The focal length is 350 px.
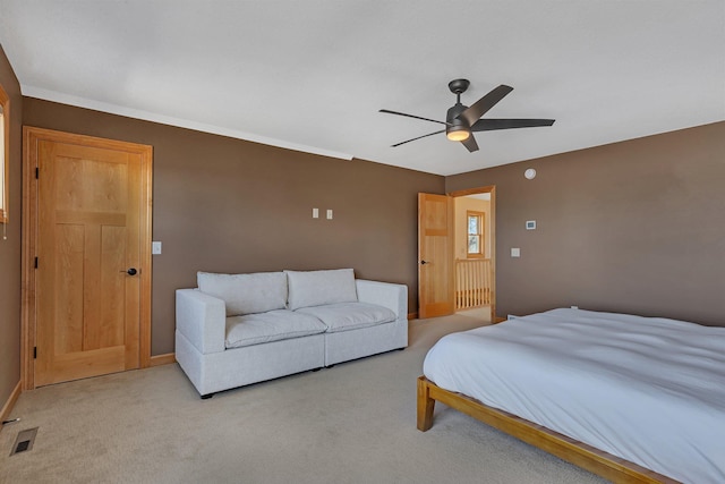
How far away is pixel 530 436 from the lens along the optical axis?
5.69 feet

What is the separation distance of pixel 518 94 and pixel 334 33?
1.62 m

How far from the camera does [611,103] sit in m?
3.01

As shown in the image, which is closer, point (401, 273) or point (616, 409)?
point (616, 409)

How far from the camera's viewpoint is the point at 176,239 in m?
3.48

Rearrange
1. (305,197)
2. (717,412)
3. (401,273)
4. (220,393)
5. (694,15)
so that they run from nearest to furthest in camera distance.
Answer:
(717,412) < (694,15) < (220,393) < (305,197) < (401,273)

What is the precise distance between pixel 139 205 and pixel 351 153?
255cm

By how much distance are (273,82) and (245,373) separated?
7.46 feet

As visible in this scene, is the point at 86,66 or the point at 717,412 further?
the point at 86,66

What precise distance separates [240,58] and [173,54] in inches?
16.7

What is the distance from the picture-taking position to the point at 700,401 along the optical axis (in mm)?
1348

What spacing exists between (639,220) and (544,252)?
111 cm

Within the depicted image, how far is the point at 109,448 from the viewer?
79.4 inches

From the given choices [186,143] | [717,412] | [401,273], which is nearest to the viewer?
[717,412]

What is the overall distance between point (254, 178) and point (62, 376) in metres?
2.47

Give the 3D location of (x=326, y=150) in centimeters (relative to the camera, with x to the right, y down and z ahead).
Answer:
(-46, -118, 455)

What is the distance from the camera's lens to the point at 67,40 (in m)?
2.15

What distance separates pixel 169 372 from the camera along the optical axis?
319cm

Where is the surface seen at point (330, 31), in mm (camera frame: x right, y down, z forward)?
(-186, -1215, 2033)

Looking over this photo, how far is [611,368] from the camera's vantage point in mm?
1688

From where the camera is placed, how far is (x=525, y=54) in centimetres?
226

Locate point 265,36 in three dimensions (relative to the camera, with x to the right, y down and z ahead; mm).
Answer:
(-575, -1218, 2094)

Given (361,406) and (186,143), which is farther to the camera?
(186,143)
